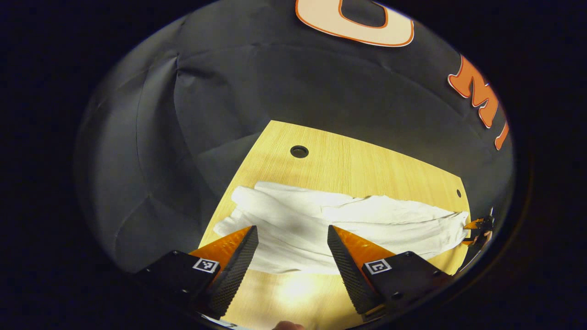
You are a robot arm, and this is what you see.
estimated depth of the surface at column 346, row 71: 0.281 m
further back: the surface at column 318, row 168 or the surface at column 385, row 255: the surface at column 318, row 168
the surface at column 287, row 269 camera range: 0.212 m
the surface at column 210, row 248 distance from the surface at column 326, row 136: 0.494 m
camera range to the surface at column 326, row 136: 0.500 m
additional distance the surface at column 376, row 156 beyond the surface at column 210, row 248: 0.377 m
